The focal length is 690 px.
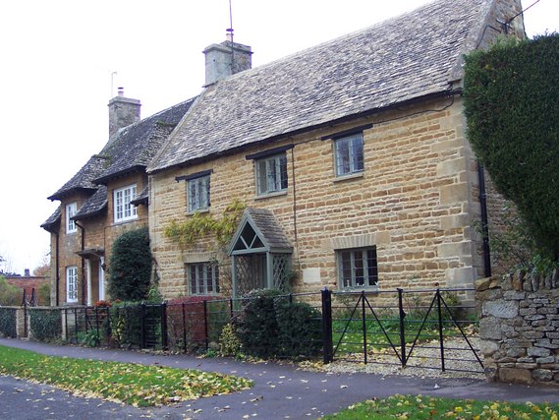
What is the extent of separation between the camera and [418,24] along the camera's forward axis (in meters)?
20.3

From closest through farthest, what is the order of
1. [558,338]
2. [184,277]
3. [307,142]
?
[558,338] < [307,142] < [184,277]

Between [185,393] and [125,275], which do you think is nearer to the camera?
[185,393]

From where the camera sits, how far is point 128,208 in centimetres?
2684

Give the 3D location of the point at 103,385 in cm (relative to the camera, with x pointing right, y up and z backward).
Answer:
(-295, -294, -1165)

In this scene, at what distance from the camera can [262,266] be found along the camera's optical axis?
2033 cm

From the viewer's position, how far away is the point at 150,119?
31.0 meters

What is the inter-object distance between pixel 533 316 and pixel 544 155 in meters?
2.21

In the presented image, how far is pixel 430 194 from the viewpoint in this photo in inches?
637

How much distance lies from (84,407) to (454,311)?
8.74m

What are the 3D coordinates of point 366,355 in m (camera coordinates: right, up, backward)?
(1.63, -2.70, -12.88)

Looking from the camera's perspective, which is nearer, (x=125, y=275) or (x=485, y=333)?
(x=485, y=333)

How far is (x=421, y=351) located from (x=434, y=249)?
3.64 m

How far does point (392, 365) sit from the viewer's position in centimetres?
1184

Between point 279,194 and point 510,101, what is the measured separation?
10766mm

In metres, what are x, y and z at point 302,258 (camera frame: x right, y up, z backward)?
(0.62, -1.32, -19.03)

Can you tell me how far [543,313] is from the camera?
30.9 feet

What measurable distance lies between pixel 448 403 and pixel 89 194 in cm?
2477

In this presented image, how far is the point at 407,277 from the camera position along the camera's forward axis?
16.4 metres

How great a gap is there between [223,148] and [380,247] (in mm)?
6558

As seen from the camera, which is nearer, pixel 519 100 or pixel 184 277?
pixel 519 100

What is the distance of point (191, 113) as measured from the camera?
26.3m

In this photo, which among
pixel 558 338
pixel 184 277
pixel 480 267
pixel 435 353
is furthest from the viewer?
pixel 184 277
